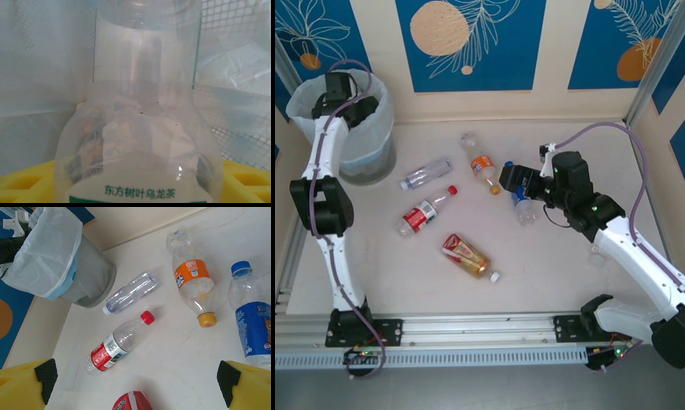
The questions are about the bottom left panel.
The side of the gripper that the orange-label bottle at pixel (192, 283) is on is the right.
Horizontally, the blue-label bottle at pixel (252, 326) is offset from the gripper to the right.
Horizontally, the red-label bottle at pixel (114, 346) is offset from the gripper to the left.
